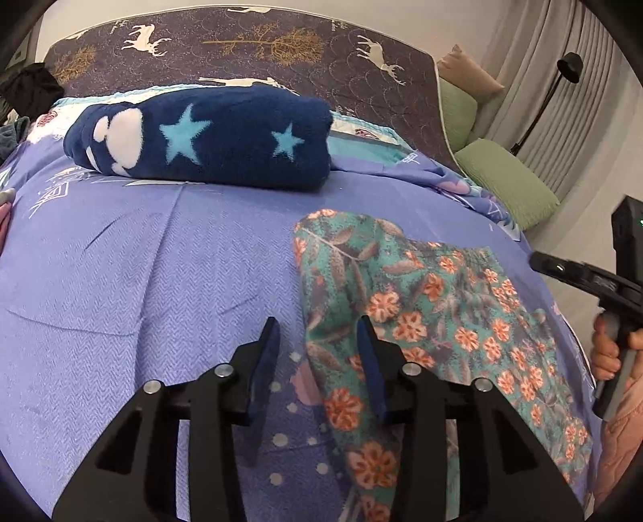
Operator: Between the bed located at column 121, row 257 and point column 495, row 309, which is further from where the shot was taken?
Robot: point column 495, row 309
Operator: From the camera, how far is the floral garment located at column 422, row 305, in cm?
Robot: 14.0cm
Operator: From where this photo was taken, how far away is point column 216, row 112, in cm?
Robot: 16.7cm
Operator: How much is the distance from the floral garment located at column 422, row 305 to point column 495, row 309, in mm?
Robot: 92mm
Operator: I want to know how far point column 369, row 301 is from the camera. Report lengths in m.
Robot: 0.129m
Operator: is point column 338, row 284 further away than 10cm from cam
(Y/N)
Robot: Y
